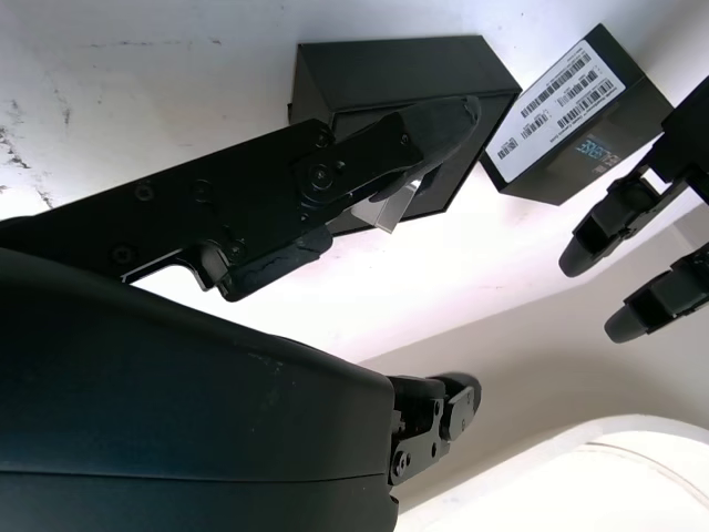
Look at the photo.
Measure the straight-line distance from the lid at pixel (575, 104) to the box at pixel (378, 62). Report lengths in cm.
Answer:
approx 12 cm
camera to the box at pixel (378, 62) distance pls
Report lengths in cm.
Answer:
Around 17 cm.
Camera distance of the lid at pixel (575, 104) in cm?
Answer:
Approximately 23 cm.
